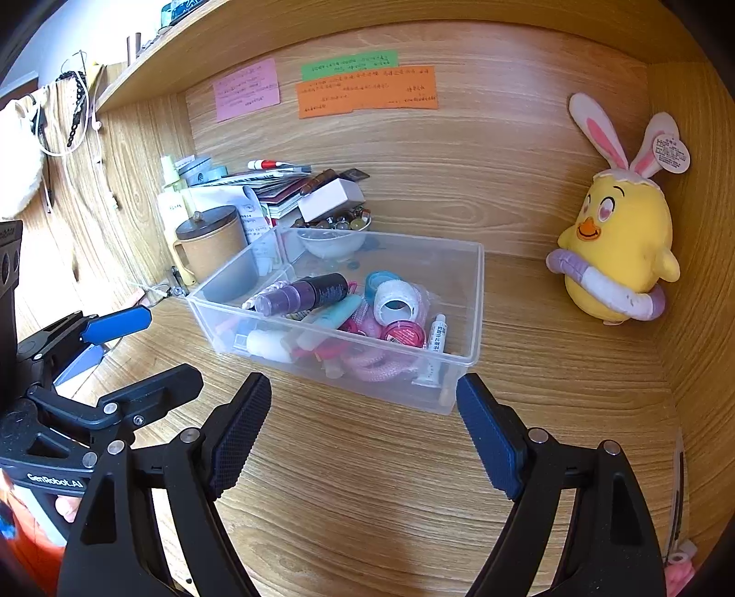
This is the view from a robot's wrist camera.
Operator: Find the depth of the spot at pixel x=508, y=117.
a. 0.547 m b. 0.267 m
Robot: b.
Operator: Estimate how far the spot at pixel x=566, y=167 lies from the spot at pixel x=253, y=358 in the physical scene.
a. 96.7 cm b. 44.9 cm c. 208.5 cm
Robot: b.
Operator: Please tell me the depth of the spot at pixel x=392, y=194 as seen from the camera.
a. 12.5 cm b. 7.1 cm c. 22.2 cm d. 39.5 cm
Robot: d.
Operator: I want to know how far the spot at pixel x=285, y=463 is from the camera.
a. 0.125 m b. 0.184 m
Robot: b.
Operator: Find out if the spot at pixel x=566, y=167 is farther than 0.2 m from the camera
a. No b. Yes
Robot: b.
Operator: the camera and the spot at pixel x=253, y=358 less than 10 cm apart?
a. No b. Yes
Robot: a.
